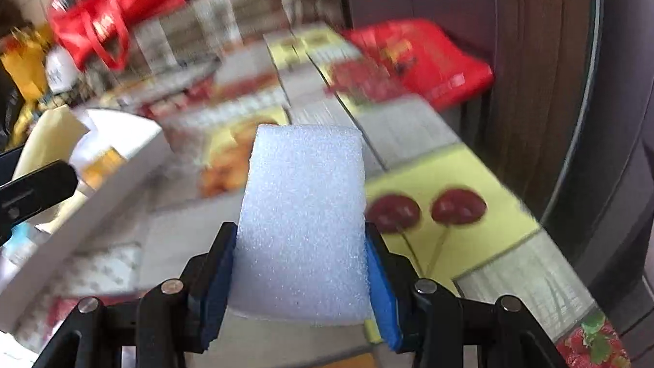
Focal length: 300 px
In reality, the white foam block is 4.8 cm wide.
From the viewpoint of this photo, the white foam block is 10.4 cm away.
